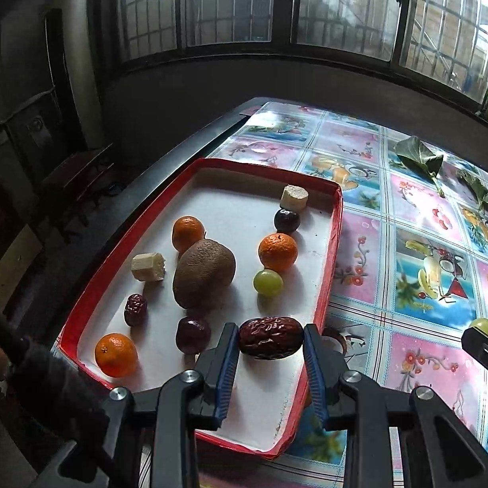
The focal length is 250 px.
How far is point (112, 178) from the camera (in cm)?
142.5
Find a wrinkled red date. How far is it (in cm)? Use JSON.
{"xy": [277, 336], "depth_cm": 11.0}
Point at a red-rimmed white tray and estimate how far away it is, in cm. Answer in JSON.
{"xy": [234, 198], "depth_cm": 29.2}
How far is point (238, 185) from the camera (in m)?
0.30
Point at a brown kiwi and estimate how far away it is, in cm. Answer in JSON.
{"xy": [206, 268], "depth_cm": 18.3}
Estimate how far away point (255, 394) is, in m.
0.16
